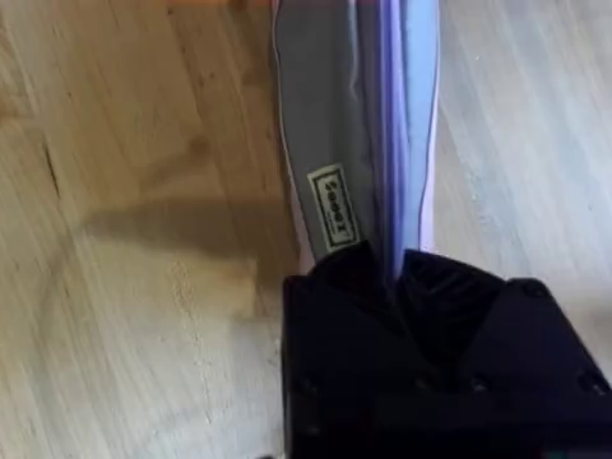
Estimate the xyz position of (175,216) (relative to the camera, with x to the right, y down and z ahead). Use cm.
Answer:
(-7.6, -0.8, 26.5)

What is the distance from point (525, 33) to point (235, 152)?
189mm

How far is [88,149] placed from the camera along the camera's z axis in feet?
0.859

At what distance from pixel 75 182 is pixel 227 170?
0.289 feet

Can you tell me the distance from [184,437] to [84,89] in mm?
209

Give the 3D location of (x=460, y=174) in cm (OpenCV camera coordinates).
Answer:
(9.1, -3.3, 28.2)

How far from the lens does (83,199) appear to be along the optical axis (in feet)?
0.853

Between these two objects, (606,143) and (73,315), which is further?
(606,143)

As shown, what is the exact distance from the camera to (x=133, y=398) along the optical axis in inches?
10.13

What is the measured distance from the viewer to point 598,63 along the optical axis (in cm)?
29.4

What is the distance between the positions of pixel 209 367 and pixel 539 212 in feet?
0.702

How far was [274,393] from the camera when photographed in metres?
0.266

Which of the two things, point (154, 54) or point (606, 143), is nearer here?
point (154, 54)

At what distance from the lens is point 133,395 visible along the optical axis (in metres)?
0.257

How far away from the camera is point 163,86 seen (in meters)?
0.268

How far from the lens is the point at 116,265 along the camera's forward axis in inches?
10.24

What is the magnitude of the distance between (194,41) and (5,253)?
0.539 ft

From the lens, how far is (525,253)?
284 millimetres

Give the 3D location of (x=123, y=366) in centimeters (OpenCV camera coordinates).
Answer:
(-10.4, 7.8, 25.8)

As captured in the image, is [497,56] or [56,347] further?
[497,56]

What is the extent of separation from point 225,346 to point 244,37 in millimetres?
181
